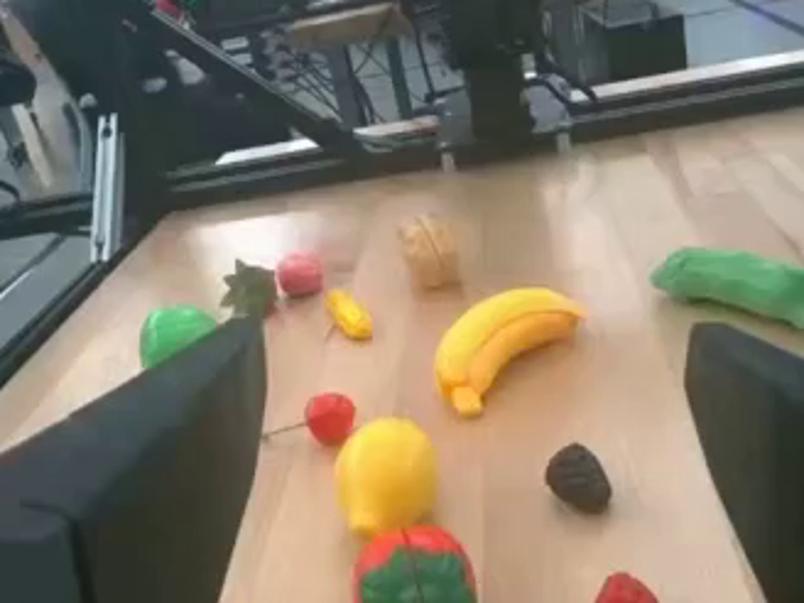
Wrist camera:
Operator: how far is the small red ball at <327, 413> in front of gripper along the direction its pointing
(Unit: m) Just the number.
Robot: 0.241
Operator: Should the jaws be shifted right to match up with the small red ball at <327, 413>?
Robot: No
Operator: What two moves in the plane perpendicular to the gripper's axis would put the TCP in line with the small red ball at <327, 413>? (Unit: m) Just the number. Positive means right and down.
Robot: (-0.051, 0.163)
